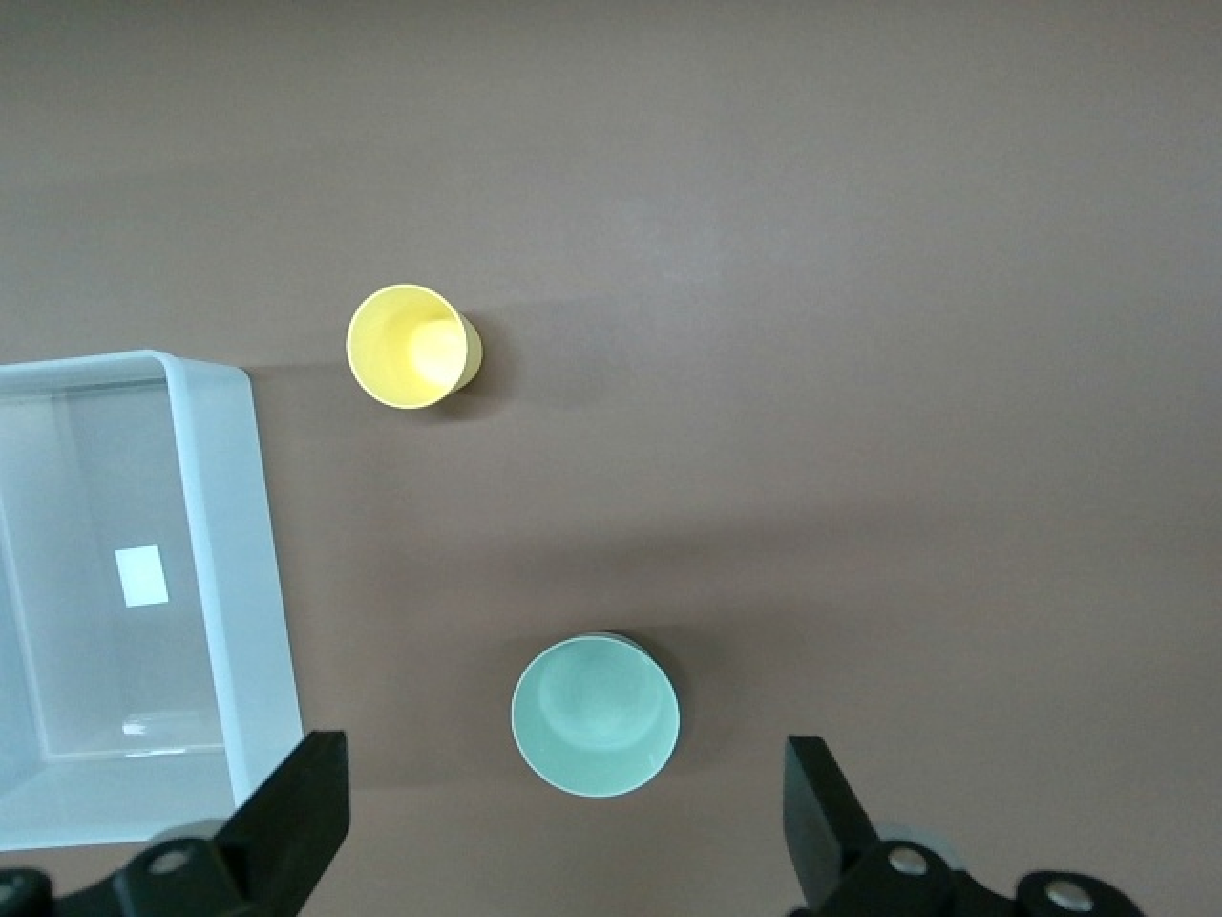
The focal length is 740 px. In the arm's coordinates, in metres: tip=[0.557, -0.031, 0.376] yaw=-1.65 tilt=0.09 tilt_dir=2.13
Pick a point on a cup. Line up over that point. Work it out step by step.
Cup: pixel (411, 348)
Spot straight below the gripper: (641, 476)
Offset right in the image ≈ -0.165 m
Offset up in the image ≈ 0.097 m
Image right, in the arm's axes = (cos(yaw), sin(yaw)) = (cos(-1.65), sin(-1.65)) = (-0.079, -0.997)
Image up, in the arm's axes = (-sin(yaw), cos(yaw)) = (0.997, -0.079)
Move = offset right × image right + offset up × image up = -0.165 × (-0.079, -0.997) + 0.097 × (0.997, -0.079) = (0.110, 0.157) m
Target = tip + move = (0.557, -0.031) + (0.110, 0.157) = (0.667, 0.126) m
Length of the move = √(0.110² + 0.157²) = 0.192 m
Lined up to begin with (within 0.02 m)? 0.192 ≥ 0.02, so no
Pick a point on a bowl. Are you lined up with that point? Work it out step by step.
Bowl: pixel (596, 717)
Spot straight below the gripper: (641, 476)
Offset right in the image ≈ -0.037 m
Offset up in the image ≈ -0.187 m
Image right, in the arm's axes = (cos(yaw), sin(yaw)) = (cos(-1.65), sin(-1.65)) = (-0.079, -0.997)
Image up, in the arm's axes = (-sin(yaw), cos(yaw)) = (0.997, -0.079)
Move = offset right × image right + offset up × image up = -0.037 × (-0.079, -0.997) + (-0.187) × (0.997, -0.079) = (-0.184, 0.052) m
Target = tip + move = (0.557, -0.031) + (-0.184, 0.052) = (0.373, 0.021) m
Length of the move = √((-0.184)² + 0.052²) = 0.191 m
Lined up (within 0.02 m)? 0.191 ≥ 0.02, so no
